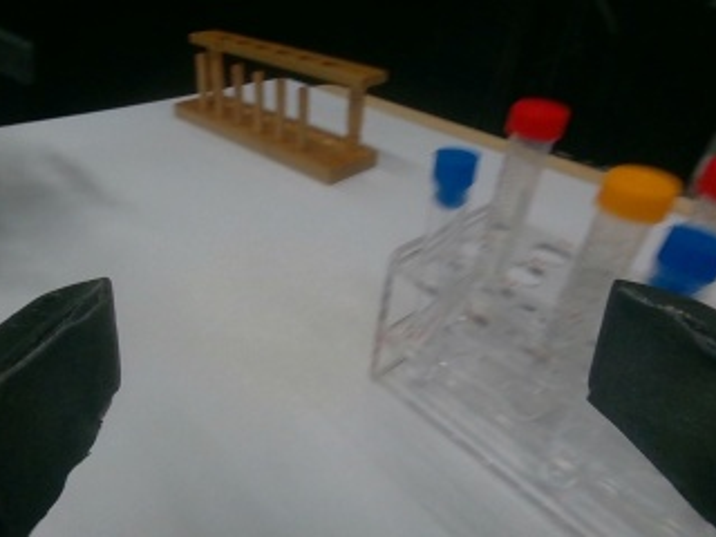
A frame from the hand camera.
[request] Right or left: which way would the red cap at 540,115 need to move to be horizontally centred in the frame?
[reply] Left.
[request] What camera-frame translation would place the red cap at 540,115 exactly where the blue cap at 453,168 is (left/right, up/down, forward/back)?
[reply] 4.0 centimetres left, 2.5 centimetres down and 1.7 centimetres back.
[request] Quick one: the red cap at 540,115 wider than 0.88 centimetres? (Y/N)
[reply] Y.
